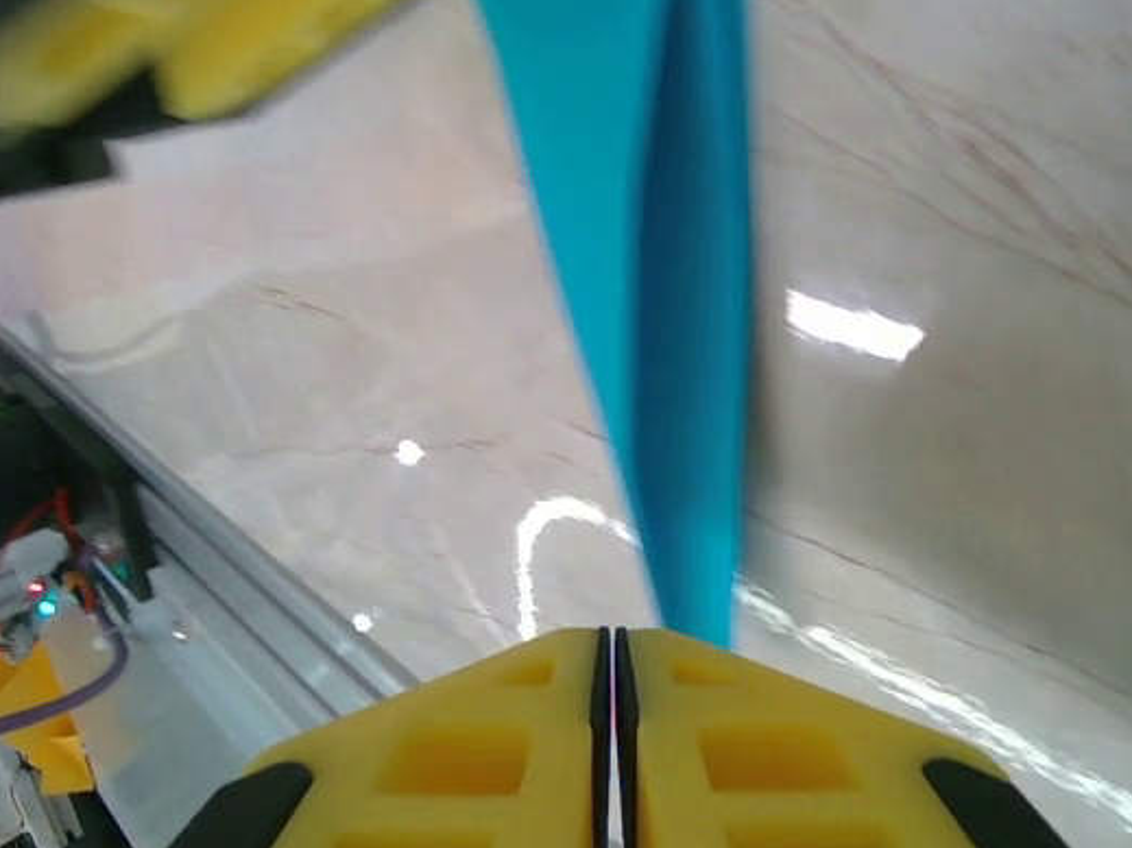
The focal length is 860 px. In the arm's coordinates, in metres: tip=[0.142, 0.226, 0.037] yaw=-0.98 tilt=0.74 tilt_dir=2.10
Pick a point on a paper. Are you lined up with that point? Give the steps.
Paper: at (653, 214)
Where the gripper would land if it went straight down: (773, 536)
Error right in the picture ≈ -0.018 m
Error up in the picture ≈ 0.042 m
Picture right, in the arm's axes = (cos(yaw), sin(yaw)) = (cos(-0.98), sin(-0.98)) = (0.557, -0.830)
Picture up, in the arm's axes = (-sin(yaw), cos(yaw)) = (0.830, 0.557)
Move = error right × picture right + error up × picture up = -0.018 × (0.557, -0.830) + 0.042 × (0.830, 0.557) = (0.025, 0.038) m
Target = tip + move = (0.142, 0.226) + (0.025, 0.038) = (0.167, 0.264) m
Length of the move = √(0.025² + 0.038²) = 0.045 m
Lined up (within 0.02 m)? 0.045 ≥ 0.02, so no
